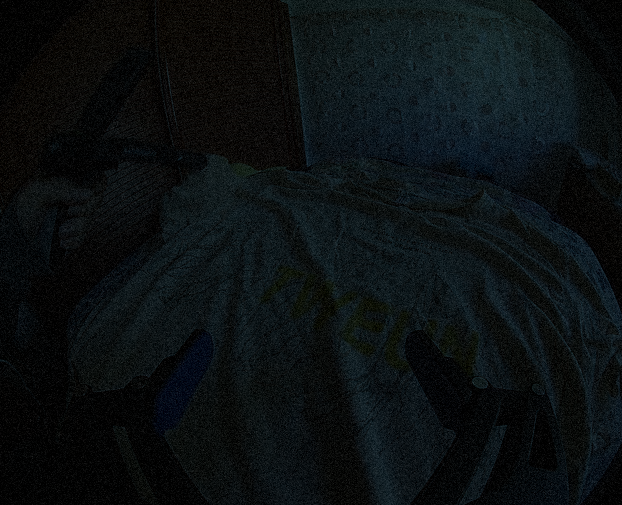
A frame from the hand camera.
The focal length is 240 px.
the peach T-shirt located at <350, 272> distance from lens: 23.0 cm
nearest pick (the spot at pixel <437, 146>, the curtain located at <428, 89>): the curtain located at <428, 89>
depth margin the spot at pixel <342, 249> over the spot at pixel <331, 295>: 5.1 cm
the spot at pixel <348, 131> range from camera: 188.5 cm
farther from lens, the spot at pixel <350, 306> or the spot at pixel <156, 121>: the spot at pixel <156, 121>
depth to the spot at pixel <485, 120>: 118.5 cm
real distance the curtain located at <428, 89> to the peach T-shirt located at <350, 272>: 191.8 cm
